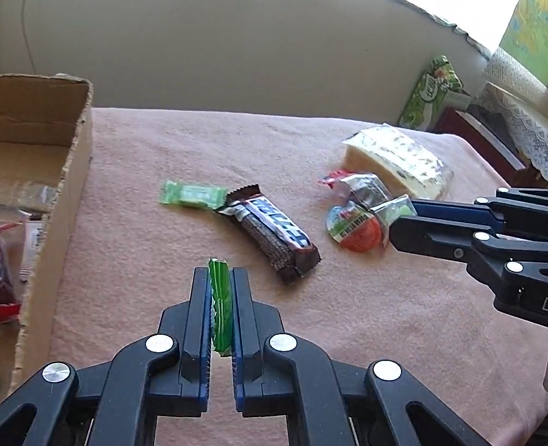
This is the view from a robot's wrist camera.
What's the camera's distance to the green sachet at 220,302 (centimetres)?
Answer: 10.3 centimeters
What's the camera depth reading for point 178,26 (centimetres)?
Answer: 57.6 centimeters
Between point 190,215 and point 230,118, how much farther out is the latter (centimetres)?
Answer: 10.5 centimeters
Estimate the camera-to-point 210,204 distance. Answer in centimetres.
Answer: 23.8 centimeters
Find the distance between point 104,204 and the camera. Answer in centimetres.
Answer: 21.3 centimeters
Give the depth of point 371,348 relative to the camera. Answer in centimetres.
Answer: 20.4 centimeters
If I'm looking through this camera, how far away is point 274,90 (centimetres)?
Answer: 79.0 centimeters
